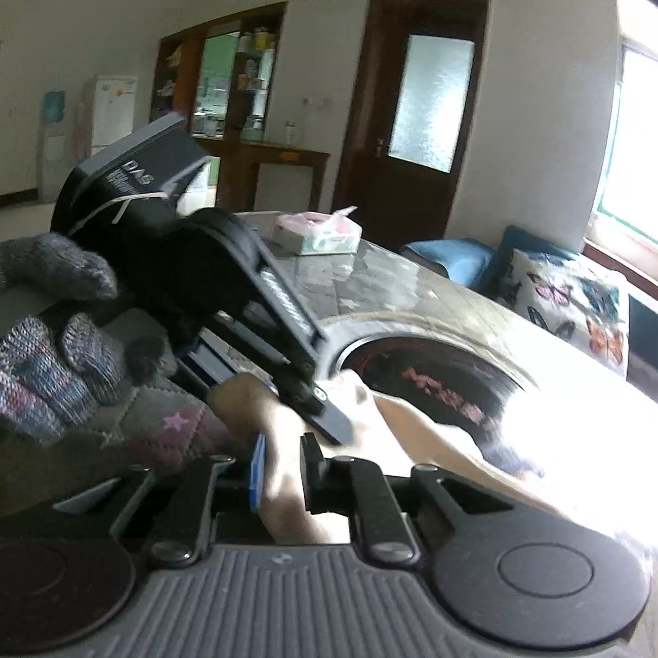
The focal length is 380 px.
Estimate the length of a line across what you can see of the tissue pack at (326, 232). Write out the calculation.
Real size ≈ 16.1 cm
Edges: (270, 239), (361, 229)
Size in pixels = √((361 - 270)² + (239 - 229)²) = 92 px
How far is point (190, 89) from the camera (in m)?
3.683
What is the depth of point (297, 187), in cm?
269.9
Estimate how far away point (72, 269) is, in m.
0.125
